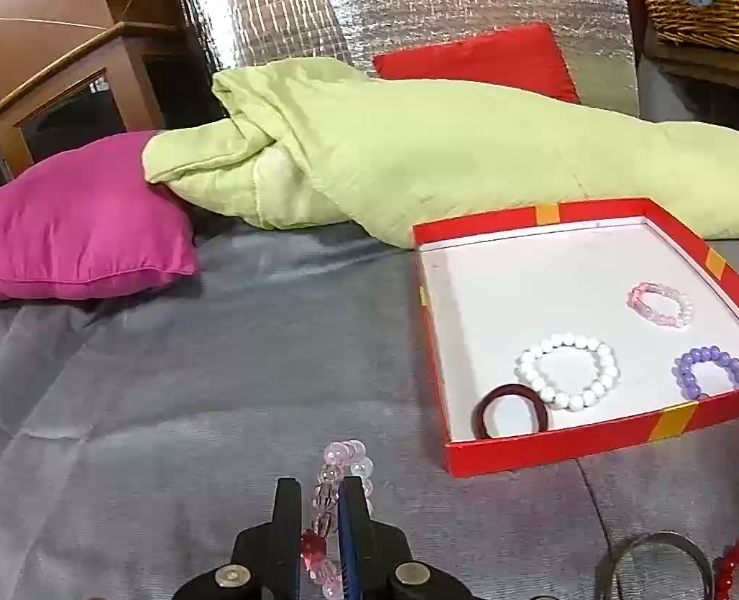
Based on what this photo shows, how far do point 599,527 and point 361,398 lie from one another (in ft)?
0.554

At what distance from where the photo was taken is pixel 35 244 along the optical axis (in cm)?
40.1

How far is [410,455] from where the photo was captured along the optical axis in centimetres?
23.8

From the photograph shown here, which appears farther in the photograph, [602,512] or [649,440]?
[649,440]

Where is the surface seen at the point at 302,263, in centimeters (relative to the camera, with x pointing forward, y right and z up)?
(49.6, -7.5, 4.2)

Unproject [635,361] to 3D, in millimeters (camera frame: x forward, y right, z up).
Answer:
(257, 180, -32)

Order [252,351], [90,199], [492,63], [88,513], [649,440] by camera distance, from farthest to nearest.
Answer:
1. [492,63]
2. [90,199]
3. [252,351]
4. [88,513]
5. [649,440]

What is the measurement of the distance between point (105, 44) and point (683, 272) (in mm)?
974

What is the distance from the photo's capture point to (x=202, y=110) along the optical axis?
93.9cm

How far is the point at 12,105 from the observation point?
682 mm

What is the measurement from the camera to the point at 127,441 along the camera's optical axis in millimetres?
284

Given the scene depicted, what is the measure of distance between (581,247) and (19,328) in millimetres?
621

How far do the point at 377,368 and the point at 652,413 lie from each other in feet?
0.607

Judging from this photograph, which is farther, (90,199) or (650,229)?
(90,199)

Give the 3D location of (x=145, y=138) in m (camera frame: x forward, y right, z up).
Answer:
(0.563, -0.316, 0.253)

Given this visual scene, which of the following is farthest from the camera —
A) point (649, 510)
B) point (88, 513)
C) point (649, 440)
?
point (88, 513)

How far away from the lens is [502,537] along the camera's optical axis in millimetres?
183

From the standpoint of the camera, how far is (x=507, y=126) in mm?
404

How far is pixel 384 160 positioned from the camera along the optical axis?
1.340 feet

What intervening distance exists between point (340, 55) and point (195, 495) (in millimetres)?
943

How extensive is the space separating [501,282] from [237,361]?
23.2cm

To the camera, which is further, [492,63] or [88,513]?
[492,63]

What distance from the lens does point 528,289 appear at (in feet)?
1.144
